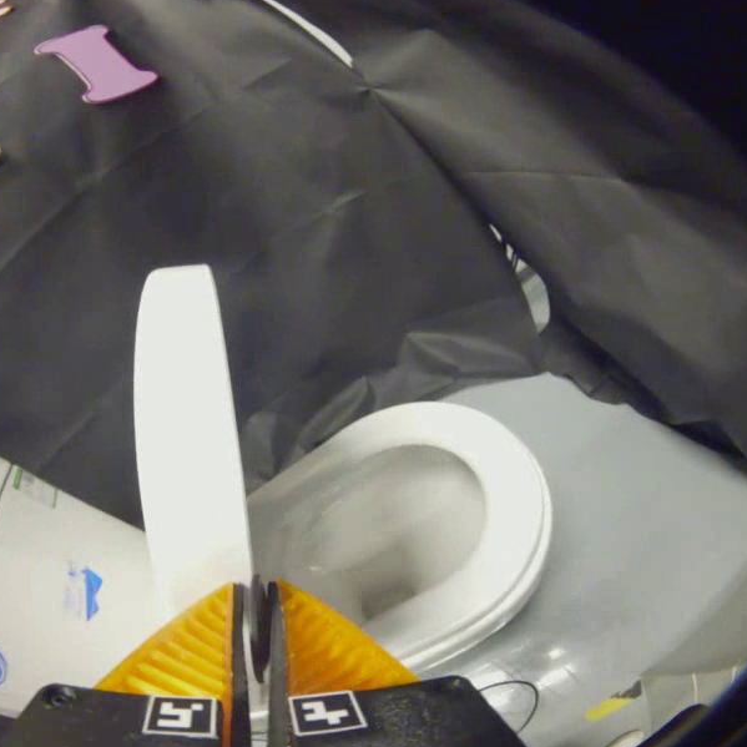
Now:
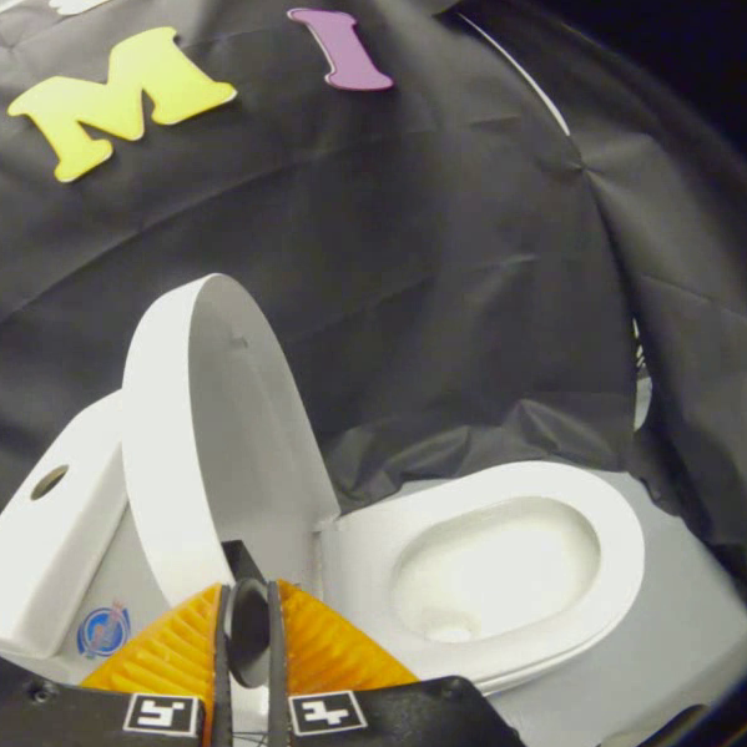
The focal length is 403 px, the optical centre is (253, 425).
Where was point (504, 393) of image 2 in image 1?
[385, 334]
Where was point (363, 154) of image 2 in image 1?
[139, 157]
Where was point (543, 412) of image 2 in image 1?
[433, 339]
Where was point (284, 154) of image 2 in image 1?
[64, 188]
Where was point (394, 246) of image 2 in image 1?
[204, 235]
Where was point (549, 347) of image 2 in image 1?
[414, 277]
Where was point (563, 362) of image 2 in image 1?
[435, 287]
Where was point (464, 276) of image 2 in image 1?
[291, 237]
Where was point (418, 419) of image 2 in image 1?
[308, 391]
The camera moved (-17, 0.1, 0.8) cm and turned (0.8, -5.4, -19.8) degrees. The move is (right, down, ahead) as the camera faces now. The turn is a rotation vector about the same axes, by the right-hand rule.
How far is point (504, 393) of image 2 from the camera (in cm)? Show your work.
In image 1: (385, 334)
Lens distortion: too large to triangulate
Depth ≈ 87.8 cm
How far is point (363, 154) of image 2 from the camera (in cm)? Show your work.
In image 1: (139, 157)
Lens distortion: too large to triangulate
Depth ≈ 58.9 cm
